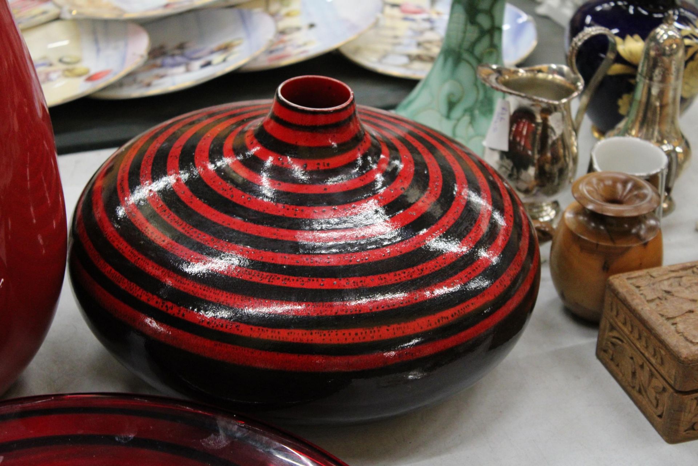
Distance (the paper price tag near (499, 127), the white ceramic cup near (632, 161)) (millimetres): 106
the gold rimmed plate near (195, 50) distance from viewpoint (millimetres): 1056
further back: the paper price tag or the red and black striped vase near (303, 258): paper price tag
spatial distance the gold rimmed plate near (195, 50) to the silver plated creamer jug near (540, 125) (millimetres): 396
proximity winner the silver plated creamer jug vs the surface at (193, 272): surface at (193, 272)
